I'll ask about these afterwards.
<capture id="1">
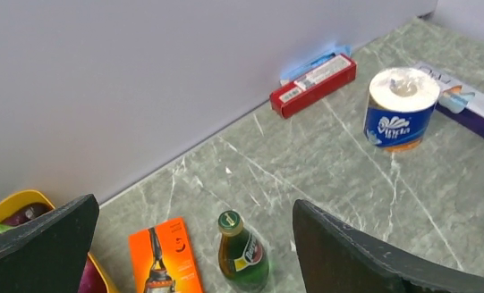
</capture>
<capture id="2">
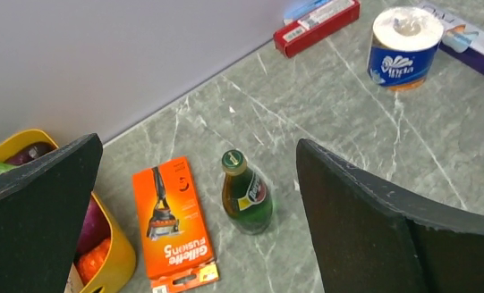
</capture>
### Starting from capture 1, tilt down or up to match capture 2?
Down

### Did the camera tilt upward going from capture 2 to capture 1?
Yes

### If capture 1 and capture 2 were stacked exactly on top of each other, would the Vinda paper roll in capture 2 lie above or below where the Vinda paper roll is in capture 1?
Above

